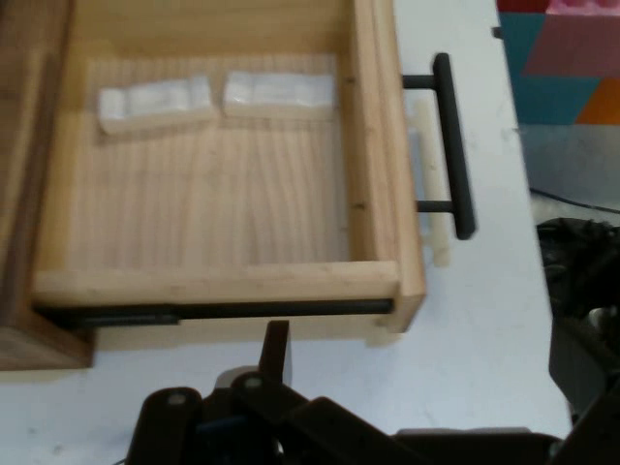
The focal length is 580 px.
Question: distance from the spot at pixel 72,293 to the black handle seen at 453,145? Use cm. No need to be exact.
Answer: around 32 cm

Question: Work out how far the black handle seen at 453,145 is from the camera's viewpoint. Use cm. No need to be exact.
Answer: around 50 cm

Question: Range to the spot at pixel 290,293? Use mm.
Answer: around 415 mm

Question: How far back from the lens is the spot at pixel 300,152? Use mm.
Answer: around 549 mm

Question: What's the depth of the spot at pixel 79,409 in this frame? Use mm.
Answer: around 481 mm

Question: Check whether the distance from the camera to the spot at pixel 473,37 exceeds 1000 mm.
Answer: nope

